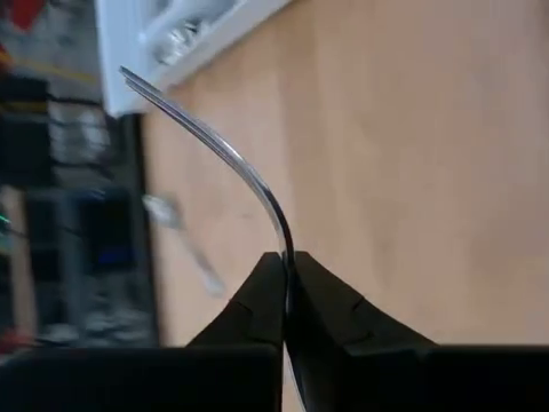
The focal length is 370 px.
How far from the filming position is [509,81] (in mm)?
197

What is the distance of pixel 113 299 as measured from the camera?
2.822m

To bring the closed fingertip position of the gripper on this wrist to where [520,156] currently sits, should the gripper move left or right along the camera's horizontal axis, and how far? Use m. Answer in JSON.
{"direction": "right", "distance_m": 0.122}

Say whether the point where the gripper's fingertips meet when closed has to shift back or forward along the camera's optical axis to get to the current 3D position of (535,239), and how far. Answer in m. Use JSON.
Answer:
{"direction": "forward", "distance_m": 0.083}

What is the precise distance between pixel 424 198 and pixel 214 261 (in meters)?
0.262

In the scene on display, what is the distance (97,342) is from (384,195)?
301.8 centimetres

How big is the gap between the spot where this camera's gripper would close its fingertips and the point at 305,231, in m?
0.205

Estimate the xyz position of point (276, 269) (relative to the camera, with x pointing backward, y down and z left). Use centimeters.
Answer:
(-9.2, 1.6, 0.0)

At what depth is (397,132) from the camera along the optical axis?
0.806ft

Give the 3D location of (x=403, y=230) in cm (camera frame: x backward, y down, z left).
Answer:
(-24.7, 1.6, -8.4)

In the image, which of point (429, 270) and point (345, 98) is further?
point (345, 98)

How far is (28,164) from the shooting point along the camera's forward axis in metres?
2.597

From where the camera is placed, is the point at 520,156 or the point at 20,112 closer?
the point at 520,156

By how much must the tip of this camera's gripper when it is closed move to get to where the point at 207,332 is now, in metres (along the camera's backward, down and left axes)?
(0.049, 0.001, 0.015)

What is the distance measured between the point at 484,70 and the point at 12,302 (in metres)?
3.109

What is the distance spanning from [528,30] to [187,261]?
0.407 m

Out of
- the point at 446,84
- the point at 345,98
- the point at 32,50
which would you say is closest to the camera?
the point at 446,84

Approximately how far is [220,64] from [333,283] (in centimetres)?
35.9

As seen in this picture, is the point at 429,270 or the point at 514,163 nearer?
the point at 514,163

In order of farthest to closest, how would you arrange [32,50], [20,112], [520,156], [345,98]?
[32,50]
[20,112]
[345,98]
[520,156]

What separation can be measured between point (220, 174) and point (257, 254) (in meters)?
0.102

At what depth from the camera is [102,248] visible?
2335mm

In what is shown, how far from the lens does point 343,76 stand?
0.900 feet

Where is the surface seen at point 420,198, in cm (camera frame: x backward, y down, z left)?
(-23.7, -0.5, -9.1)

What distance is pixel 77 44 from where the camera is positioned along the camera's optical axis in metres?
3.632

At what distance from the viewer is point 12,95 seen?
2.617 metres

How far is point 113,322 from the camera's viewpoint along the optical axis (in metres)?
2.806
